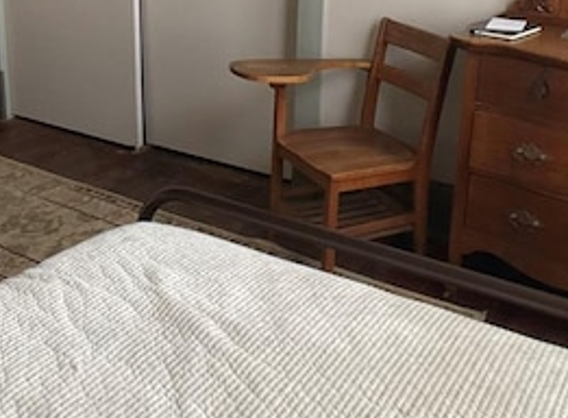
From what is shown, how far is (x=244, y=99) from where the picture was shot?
10.4ft

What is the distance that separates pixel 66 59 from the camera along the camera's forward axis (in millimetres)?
3615

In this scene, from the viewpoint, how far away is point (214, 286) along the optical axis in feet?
4.35

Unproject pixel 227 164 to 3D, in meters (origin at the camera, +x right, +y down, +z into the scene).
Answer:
(-0.24, -0.20, 3.34)

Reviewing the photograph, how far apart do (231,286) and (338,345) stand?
0.76 feet

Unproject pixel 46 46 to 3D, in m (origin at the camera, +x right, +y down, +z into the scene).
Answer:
(-1.14, -0.79, 3.67)

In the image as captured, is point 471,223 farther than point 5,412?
Yes

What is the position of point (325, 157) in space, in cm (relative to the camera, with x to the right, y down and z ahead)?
(13, -17, 243)

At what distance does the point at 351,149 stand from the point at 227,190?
0.81 metres

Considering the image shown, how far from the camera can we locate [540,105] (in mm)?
2101

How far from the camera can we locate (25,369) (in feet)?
3.64

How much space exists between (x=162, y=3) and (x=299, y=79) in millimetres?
1055

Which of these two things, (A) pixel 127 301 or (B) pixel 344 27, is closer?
(A) pixel 127 301

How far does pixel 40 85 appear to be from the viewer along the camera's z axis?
3.77 metres

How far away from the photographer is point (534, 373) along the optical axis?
1.14m

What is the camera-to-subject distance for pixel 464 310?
2.36 metres

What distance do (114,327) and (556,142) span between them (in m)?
1.38

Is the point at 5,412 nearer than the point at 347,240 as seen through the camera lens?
Yes

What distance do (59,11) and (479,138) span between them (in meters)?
2.21

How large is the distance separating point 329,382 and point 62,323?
0.42 metres

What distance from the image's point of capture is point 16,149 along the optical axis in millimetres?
3548

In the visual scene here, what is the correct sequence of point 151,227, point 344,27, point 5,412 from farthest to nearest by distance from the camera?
point 344,27
point 151,227
point 5,412

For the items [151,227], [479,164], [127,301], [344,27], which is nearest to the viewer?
[127,301]
